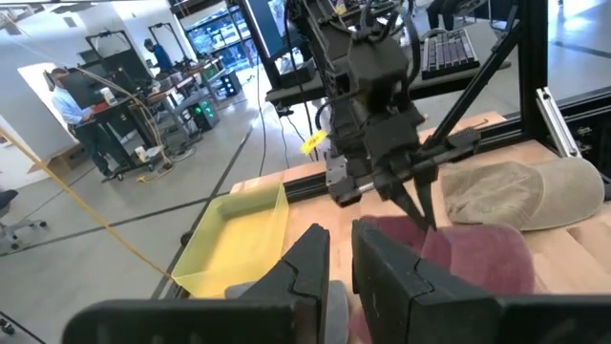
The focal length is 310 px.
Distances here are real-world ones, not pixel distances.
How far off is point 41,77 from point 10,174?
1.69 metres

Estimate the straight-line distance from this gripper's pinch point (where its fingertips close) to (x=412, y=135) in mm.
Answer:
249

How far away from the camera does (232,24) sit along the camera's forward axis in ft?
16.63

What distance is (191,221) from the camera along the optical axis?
9.159ft

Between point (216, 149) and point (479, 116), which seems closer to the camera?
point (479, 116)

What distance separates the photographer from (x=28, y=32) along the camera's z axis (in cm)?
430.6

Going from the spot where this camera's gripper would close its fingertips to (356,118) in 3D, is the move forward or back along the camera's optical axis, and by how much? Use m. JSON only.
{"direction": "forward", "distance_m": 0.285}

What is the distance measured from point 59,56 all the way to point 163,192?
9.611 feet

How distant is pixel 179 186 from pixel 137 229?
730 mm

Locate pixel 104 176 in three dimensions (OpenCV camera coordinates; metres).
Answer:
(-3.315, 0.021, 4.992)

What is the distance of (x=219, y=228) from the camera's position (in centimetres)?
72.1

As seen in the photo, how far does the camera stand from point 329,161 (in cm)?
81.0

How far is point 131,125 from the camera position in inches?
180.11

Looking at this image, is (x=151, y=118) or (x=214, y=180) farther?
(x=151, y=118)

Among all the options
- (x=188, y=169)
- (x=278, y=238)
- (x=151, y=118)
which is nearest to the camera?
(x=278, y=238)

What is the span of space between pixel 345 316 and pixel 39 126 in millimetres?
6004

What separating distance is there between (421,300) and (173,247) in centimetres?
274.4

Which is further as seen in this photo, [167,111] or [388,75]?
[167,111]

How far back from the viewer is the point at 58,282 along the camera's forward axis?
266.2 cm

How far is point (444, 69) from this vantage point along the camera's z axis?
90.3 centimetres

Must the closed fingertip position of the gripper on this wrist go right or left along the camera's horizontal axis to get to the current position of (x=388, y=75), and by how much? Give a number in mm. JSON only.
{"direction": "right", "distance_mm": 75}

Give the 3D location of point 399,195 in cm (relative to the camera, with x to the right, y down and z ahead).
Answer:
(10.6, 2.3, 35.6)

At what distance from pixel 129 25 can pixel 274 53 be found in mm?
5099

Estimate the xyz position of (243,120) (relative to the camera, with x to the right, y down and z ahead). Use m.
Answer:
(-1.045, -0.883, 5.046)

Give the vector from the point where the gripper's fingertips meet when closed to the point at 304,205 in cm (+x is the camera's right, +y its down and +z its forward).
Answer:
(-1.9, 5.2, 60.6)

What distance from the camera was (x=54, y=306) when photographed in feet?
7.73

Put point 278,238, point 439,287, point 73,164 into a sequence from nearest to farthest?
point 439,287, point 278,238, point 73,164
